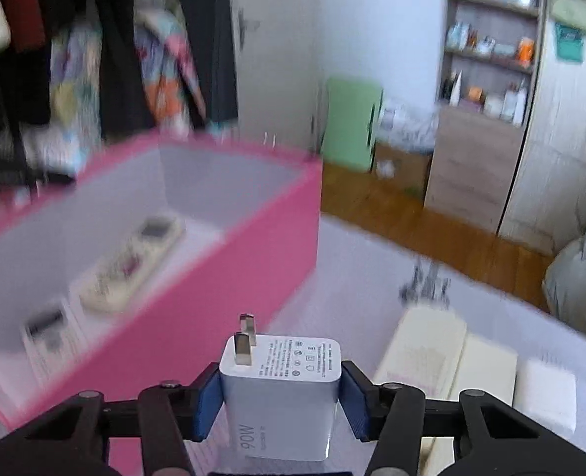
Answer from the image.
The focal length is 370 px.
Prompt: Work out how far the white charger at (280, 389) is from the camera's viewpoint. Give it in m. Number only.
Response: 0.11

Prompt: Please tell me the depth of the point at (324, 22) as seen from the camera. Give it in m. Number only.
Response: 2.14

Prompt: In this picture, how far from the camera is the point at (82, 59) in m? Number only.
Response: 0.75

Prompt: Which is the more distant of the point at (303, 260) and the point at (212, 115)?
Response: point at (212, 115)

